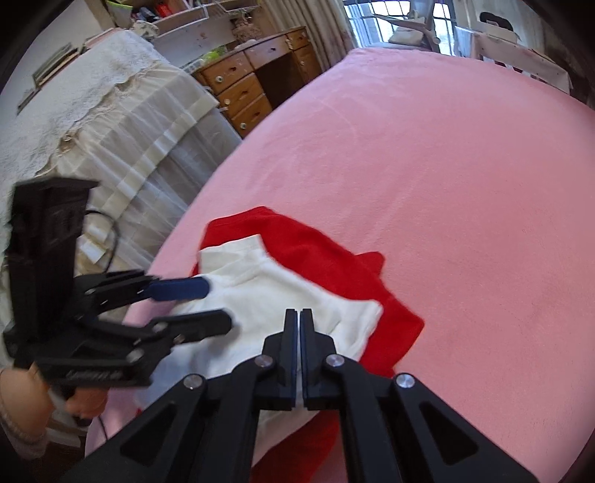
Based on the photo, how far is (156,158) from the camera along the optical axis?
2.266ft

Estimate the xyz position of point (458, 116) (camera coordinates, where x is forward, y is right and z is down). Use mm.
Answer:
(248, 252, -220)

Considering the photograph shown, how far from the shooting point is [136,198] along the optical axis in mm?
657

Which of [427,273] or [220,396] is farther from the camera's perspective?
[427,273]

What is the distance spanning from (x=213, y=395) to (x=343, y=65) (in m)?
0.80

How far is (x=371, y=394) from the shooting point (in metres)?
0.06

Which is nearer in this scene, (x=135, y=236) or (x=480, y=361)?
(x=480, y=361)

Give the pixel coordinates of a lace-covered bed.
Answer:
(93,123)

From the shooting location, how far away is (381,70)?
0.42 metres

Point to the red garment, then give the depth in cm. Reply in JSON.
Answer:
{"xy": [335, 260], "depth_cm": 18.1}

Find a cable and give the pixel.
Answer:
(116, 233)

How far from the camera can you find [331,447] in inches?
4.89

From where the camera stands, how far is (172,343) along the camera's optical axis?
106mm

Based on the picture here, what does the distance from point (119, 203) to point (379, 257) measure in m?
0.81

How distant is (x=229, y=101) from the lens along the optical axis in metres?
1.01

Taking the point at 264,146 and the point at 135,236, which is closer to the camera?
the point at 264,146

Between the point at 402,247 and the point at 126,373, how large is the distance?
0.704ft

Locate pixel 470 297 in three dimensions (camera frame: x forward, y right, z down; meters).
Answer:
(0.146, 0.138, 0.032)

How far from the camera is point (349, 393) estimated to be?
6.2 cm

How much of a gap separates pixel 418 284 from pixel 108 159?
86.7 centimetres
